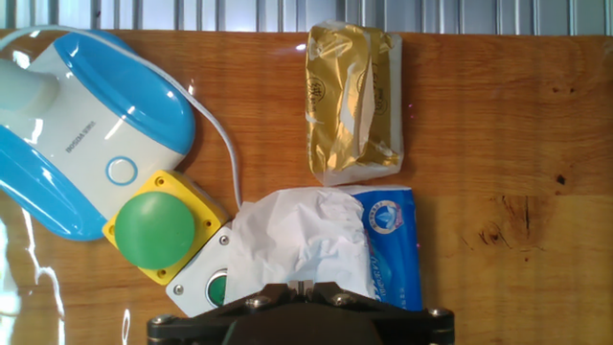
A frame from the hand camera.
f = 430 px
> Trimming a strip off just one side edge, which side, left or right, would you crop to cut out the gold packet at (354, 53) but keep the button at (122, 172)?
right
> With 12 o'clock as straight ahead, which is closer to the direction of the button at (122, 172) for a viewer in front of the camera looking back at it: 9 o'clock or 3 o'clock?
3 o'clock
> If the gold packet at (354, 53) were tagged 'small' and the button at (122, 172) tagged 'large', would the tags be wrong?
yes
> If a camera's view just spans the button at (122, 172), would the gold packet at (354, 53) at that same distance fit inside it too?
no
